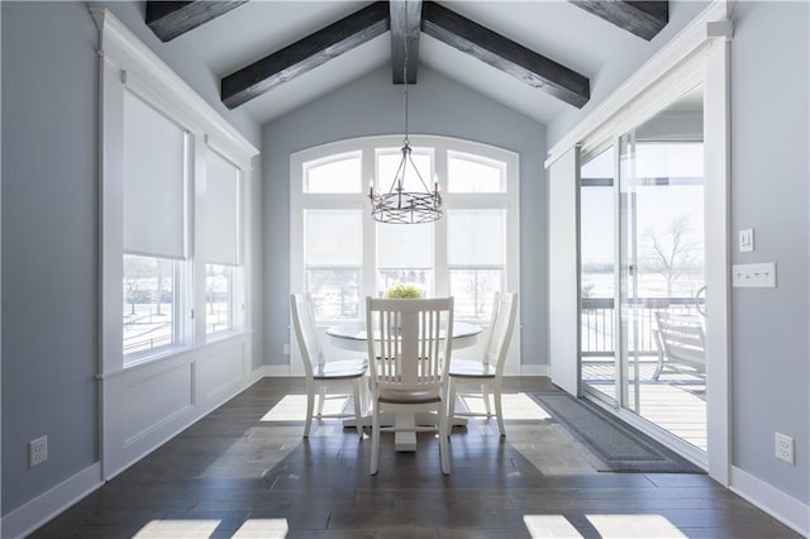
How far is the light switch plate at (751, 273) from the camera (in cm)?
218.0
